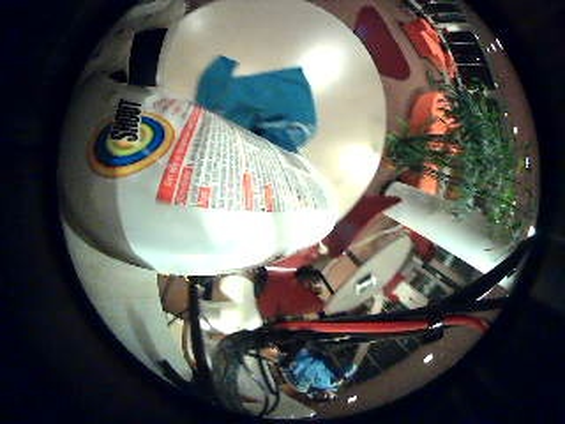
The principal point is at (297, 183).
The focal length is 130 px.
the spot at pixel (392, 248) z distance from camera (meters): 0.78
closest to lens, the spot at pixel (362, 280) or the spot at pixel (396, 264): spot at pixel (362, 280)
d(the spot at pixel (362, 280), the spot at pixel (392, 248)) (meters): 0.32
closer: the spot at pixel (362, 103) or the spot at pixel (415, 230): spot at pixel (362, 103)
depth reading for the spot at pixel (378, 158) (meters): 0.49
